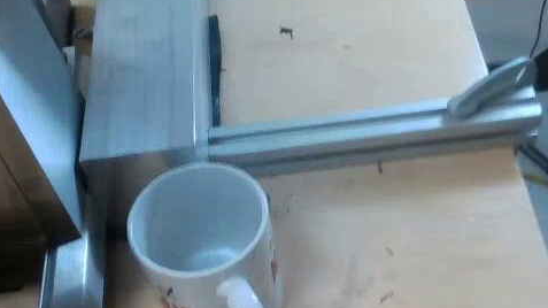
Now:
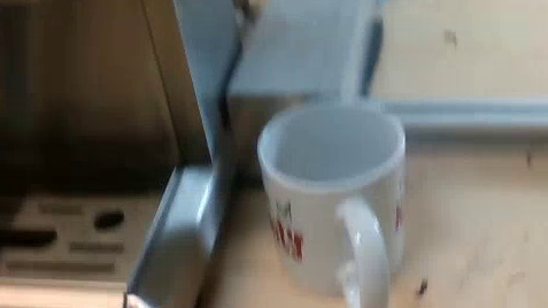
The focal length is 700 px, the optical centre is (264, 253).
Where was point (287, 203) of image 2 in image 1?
[169, 288]
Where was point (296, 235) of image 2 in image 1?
out of view
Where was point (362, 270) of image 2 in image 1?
out of view
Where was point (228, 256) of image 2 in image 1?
out of view
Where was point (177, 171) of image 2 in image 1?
[49, 259]
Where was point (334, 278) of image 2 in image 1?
out of view
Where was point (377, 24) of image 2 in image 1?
[213, 22]
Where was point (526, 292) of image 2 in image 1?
out of view
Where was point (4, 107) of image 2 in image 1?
out of view
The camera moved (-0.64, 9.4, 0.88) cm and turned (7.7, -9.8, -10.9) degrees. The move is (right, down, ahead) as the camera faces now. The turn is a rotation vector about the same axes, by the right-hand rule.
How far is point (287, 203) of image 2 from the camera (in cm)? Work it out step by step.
Same point in image 1: (169, 288)
Lens distortion: small
Without the rotation = (169, 288) rotated by (-7.7, 9.8, 10.9) degrees = (274, 375)
Shift in y = 375 − 203 = 172 px
Pixels from centre = 375 − 253 = 122 px
Depth = (focal length × move down − pixels from centre × move ahead) ÷ shift = (700 × 9.4 − 122 × 0.88) ÷ 172 = (6580 − 107.36) ÷ 172 = 6472.64 ÷ 172 = 37.6 cm
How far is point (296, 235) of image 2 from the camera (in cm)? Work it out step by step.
Same point in image 1: out of view, so can't triangulate
Depth by eye ≈ 39.2 cm
